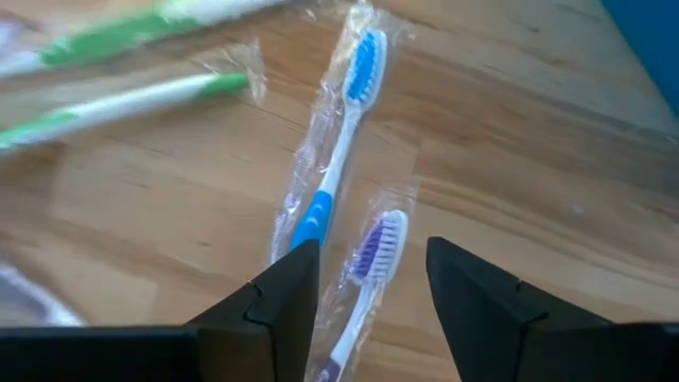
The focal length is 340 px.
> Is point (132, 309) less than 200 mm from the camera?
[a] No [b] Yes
b
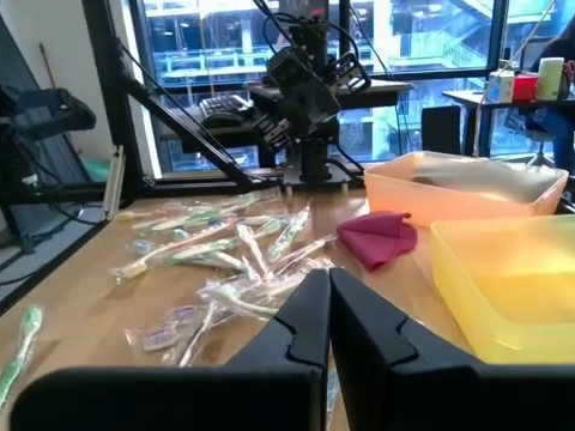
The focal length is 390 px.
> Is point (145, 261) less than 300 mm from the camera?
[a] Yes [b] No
b
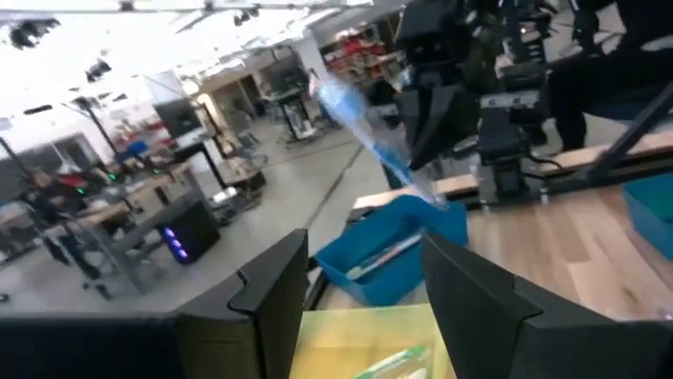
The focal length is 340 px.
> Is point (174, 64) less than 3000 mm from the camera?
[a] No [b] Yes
a
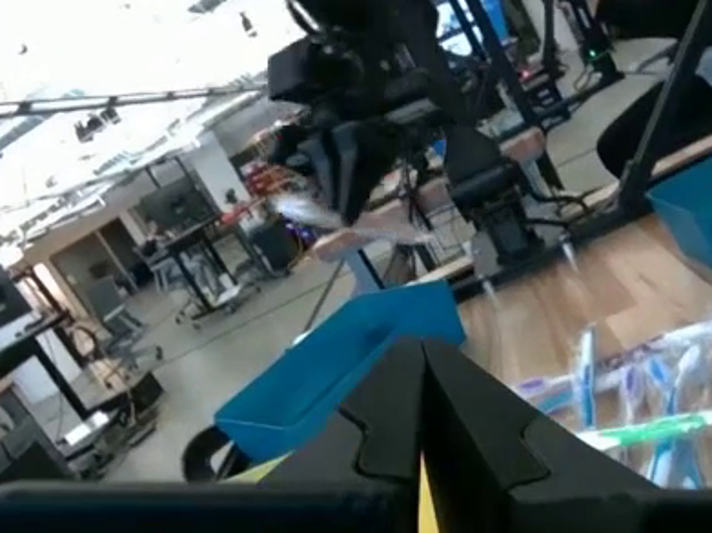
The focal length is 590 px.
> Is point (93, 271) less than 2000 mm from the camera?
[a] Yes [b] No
b
